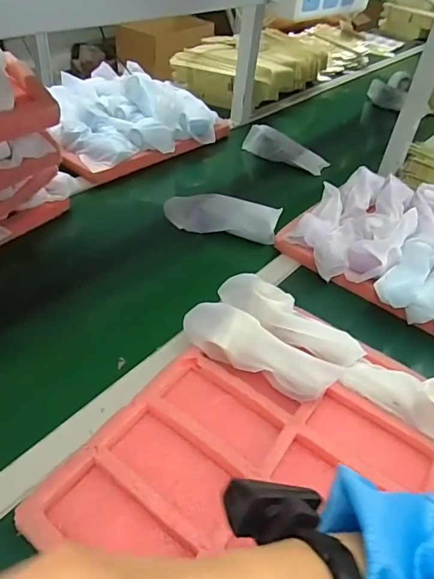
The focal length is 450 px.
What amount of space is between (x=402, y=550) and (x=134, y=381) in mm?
377

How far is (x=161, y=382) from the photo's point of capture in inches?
21.39

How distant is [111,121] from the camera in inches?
39.27

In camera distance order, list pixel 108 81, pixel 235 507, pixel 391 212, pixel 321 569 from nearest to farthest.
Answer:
pixel 321 569, pixel 235 507, pixel 391 212, pixel 108 81

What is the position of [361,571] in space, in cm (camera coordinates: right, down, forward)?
(8.2, 15.9, 25.1)

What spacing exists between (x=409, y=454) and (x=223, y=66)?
3.657 feet

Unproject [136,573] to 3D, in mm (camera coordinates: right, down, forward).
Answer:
(-32, 114, 179)

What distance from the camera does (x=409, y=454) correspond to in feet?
1.69

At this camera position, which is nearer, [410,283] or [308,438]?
[308,438]

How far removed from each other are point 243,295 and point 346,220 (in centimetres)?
31.0

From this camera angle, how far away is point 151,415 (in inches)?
20.47

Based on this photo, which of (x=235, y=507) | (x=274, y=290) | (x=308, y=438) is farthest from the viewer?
(x=274, y=290)

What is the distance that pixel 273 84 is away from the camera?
1295mm

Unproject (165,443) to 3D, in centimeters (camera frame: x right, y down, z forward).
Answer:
(-5.9, 17.3, 50.2)

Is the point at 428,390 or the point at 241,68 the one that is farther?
the point at 241,68

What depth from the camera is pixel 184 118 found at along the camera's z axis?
3.418 ft

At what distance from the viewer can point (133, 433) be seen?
0.50 meters

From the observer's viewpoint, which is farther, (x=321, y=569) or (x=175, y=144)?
(x=175, y=144)

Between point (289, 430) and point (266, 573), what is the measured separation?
0.30 m

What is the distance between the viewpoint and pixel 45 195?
2.669 feet

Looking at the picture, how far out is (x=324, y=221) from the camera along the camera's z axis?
2.517 feet

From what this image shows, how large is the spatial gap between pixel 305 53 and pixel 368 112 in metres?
0.30

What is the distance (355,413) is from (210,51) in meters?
1.21
